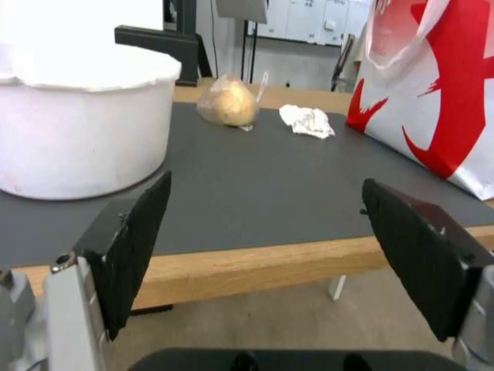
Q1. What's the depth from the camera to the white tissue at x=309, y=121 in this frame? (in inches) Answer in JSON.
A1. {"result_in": 19.2}

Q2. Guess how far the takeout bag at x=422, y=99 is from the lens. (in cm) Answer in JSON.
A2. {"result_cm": 39.0}

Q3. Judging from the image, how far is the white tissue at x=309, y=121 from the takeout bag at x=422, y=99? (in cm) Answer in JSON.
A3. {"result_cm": 18.3}

